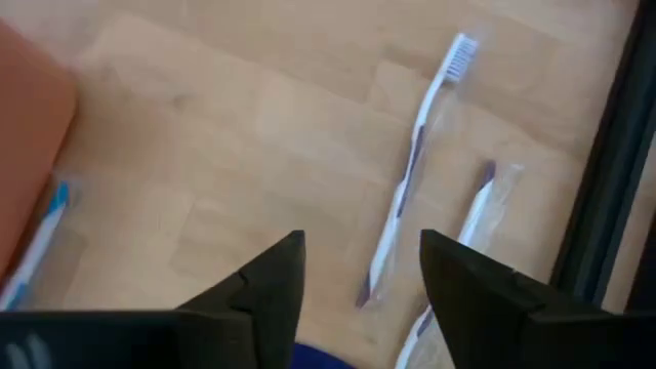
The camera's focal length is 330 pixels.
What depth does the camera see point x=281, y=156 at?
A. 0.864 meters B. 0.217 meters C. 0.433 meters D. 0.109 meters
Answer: B.
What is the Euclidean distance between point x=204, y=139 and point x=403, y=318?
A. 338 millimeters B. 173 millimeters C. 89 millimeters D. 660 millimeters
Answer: B.
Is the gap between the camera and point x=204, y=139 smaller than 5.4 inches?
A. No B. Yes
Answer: A.
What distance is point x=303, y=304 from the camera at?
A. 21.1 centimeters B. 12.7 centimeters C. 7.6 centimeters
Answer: A.
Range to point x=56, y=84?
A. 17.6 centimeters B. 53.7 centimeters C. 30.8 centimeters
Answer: A.
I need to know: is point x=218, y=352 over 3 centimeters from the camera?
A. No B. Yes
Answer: B.
